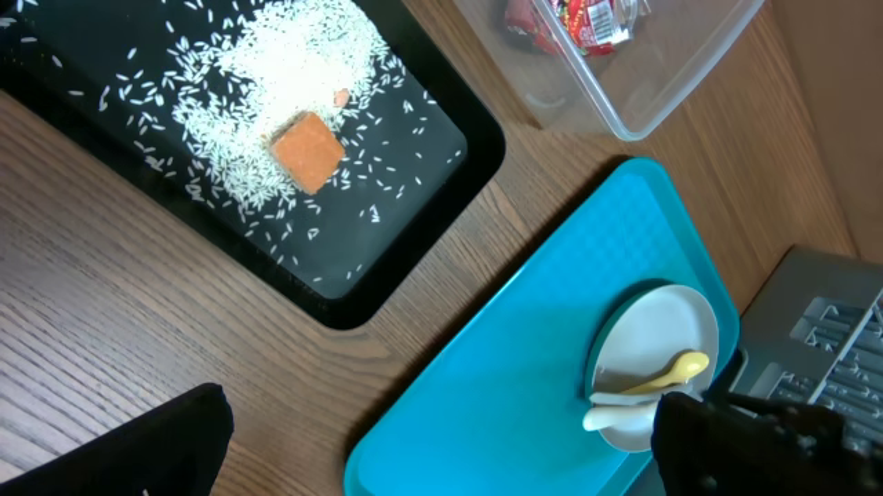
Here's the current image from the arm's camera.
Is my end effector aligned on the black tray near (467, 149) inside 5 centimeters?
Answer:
Yes.
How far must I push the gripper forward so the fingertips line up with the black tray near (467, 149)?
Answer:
0.280 meters along the approach axis.
